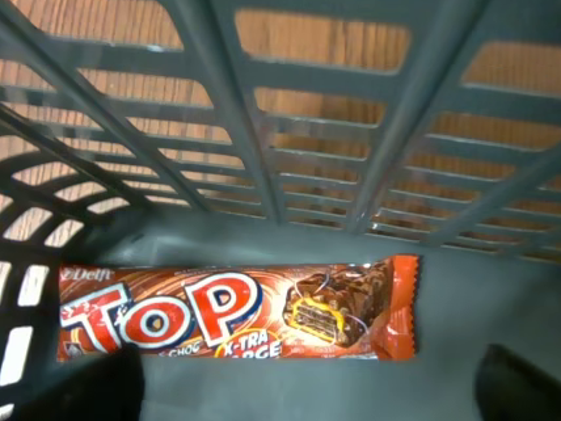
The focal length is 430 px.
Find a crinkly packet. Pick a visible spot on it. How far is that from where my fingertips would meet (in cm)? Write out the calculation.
Where the fingertips would meet: at (302, 367), depth ≈ 9.5 cm
Crinkly packet: at (325, 310), depth ≈ 19.8 cm
Forward = object depth - fingertip depth = 19.8 - 9.5 = 10.3 cm
Right of the fingertips ≈ 1.0 cm
Down from the fingertips ≈ 1.0 cm
Total distance = √(forward² + right² + down²) = √(10.3² + 1.0² + 1.0²) = 10.4 cm
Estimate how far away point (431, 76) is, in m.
0.074
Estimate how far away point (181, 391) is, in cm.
21.3
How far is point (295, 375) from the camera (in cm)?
21.2
